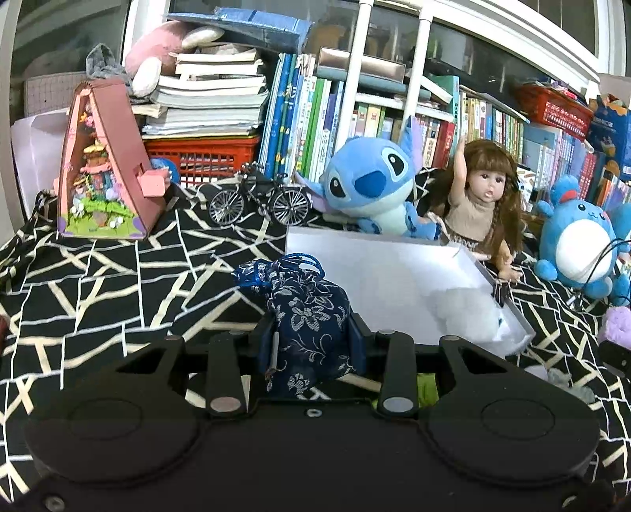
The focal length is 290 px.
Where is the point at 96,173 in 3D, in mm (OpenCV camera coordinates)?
(-329, -114, 345)

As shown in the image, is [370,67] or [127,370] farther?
[370,67]

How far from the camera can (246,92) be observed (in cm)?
41.7

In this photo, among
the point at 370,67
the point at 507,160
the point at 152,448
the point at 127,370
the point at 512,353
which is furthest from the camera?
the point at 370,67

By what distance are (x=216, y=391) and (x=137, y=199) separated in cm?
40.7

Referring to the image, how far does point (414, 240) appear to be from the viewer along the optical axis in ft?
1.47

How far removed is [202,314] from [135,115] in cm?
35.9

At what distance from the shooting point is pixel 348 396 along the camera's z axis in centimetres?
23.1

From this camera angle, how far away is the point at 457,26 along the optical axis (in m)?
0.52

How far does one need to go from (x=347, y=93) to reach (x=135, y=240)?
418 millimetres

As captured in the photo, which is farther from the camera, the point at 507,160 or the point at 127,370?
the point at 507,160

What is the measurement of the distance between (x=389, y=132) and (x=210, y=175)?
1.137 feet

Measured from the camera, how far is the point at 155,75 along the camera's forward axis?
0.37 metres

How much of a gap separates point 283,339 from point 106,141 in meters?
0.38

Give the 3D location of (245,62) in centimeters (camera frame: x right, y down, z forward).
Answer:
(-11.7, -32.2, 42.5)

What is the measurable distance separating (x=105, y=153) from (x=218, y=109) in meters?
0.20

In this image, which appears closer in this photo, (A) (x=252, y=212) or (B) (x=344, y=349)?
(B) (x=344, y=349)

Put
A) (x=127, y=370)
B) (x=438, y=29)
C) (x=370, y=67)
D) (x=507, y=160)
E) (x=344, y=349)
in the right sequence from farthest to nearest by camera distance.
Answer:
1. (x=438, y=29)
2. (x=370, y=67)
3. (x=507, y=160)
4. (x=344, y=349)
5. (x=127, y=370)

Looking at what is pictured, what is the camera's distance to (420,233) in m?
0.46

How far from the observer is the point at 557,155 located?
502mm

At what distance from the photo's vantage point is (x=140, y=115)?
0.41 metres

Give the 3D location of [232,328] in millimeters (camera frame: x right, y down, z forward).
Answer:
(-81, 80, 279)

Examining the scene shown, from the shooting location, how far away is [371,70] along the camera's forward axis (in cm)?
46.4
